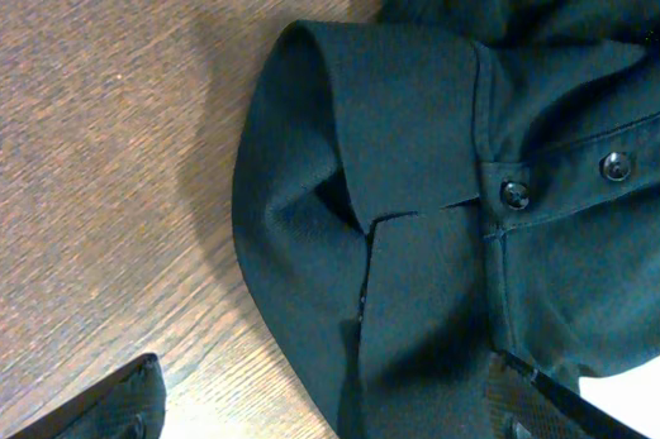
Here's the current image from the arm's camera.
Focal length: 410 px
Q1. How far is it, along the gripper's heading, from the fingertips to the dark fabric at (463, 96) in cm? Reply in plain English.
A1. Approx. 9.0 cm.

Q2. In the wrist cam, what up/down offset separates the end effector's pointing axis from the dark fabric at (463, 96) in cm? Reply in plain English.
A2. Estimate: 4.9 cm up.

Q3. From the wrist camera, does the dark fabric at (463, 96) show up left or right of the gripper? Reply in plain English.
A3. right

